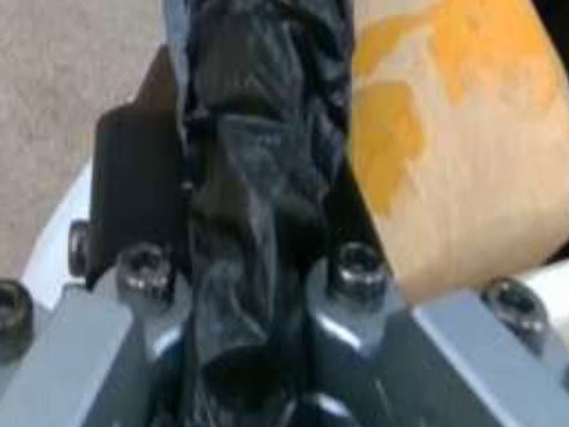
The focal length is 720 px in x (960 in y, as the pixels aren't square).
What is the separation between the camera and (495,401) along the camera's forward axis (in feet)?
0.264

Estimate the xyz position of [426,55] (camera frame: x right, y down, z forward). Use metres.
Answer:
(0.026, -0.023, 0.142)

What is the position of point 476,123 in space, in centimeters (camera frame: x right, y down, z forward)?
(3.6, -1.4, 14.9)

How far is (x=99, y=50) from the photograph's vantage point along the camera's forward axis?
637mm

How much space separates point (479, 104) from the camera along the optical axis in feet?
0.491

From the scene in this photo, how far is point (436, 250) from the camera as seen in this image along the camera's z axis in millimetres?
143

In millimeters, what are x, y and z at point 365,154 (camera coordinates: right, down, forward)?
(14, -8, 135)

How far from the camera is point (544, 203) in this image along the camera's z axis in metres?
0.159

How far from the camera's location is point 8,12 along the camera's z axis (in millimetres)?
590

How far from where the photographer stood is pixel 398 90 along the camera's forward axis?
0.139 metres

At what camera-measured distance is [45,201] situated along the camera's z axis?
0.550m

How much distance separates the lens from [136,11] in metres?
0.682
